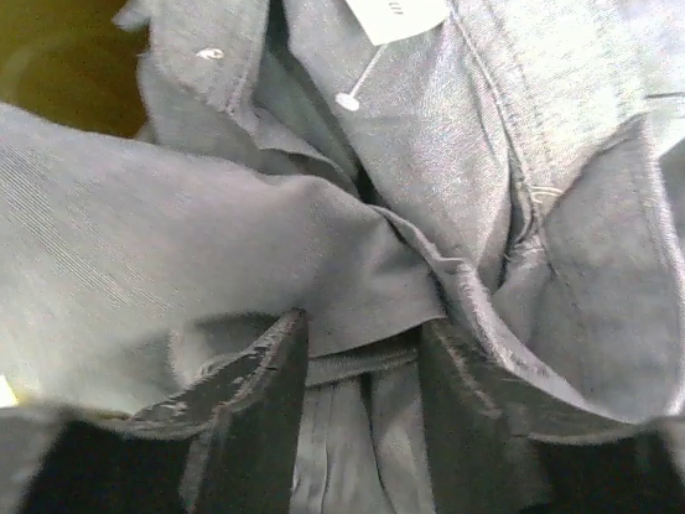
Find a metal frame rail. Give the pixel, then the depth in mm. no metal frame rail in this image
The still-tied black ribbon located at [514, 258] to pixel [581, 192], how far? still-tied black ribbon not visible
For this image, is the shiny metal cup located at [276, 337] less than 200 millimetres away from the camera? no shiny metal cup visible
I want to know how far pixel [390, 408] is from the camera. 139 millimetres
